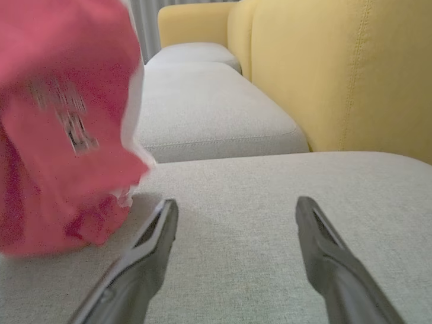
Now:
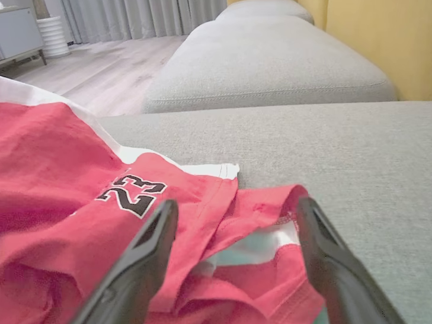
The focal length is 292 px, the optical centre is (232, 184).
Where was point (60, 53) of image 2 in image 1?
out of view
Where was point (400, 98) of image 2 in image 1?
[310, 145]
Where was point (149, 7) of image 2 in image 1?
hidden
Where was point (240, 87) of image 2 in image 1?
[159, 139]
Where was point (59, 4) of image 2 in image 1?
out of view
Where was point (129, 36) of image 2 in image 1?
hidden
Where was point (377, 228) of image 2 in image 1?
[255, 304]
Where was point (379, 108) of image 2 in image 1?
[280, 164]
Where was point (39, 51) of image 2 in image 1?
out of view
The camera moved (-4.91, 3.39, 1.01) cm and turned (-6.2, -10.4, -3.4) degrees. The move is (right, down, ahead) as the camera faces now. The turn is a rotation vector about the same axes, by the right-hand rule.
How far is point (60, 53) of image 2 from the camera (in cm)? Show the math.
Same point in image 1: out of view, so can't triangulate
Estimated depth ≈ 292.4 cm
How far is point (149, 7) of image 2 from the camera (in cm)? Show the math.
Same point in image 1: hidden, so can't triangulate
Estimated depth ≈ 330.7 cm
